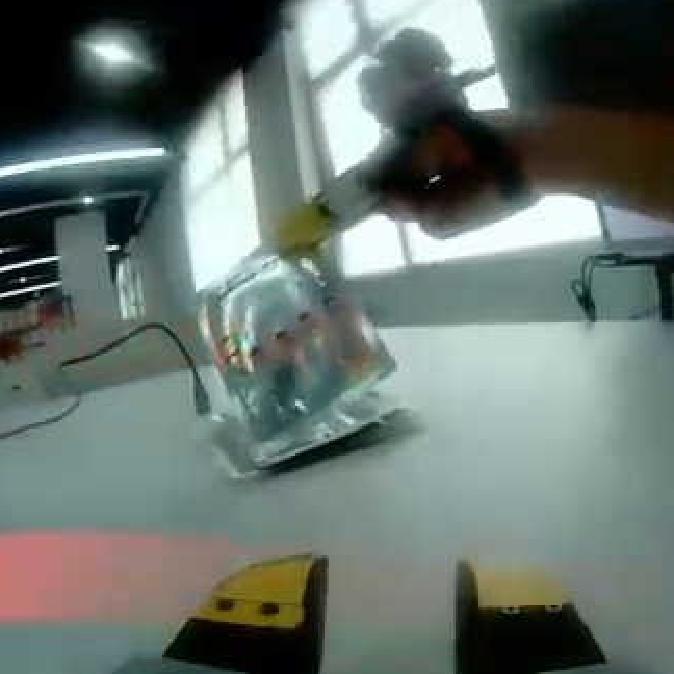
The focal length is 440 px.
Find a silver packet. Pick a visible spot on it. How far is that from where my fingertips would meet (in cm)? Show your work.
Where the fingertips would meet: at (366, 545), depth: about 12.4 cm
Silver packet: at (300, 356), depth: about 34.0 cm
Ahead = object depth - fingertip depth = 34.0 - 12.4 = 21.6 cm
Right of the fingertips: about -5.6 cm
Down from the fingertips: about -6.5 cm
Straight-line distance = sqrt(ahead^2 + right^2 + down^2) = sqrt(21.6^2 + (-5.6)^2 + (-6.5)^2) = 23.2 cm
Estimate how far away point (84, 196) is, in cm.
357.5
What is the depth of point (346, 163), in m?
2.104
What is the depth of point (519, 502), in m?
0.209
